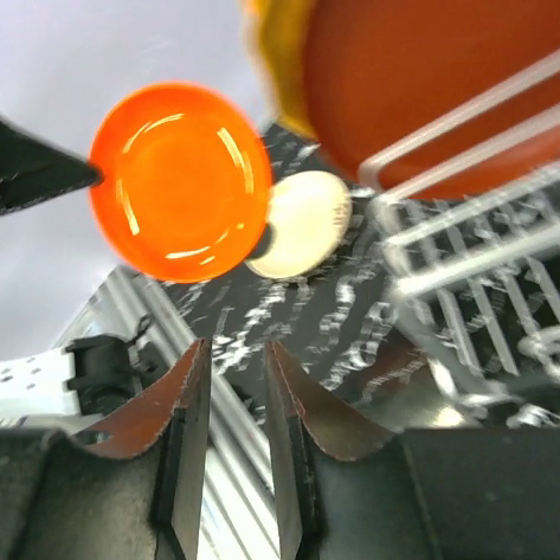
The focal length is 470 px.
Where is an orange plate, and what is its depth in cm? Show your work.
Pixel: (180, 204)
Opposite edges: (180, 84), (180, 282)
Size in the image = 282 - 84 = 198 px
Actual size ~ 14.6 cm
Distance = focal length * actual size / size in the image = 470 * 14.6 / 198 = 34.7 cm
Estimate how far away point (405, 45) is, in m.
0.23
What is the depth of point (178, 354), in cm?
64.3
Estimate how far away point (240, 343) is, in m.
0.58
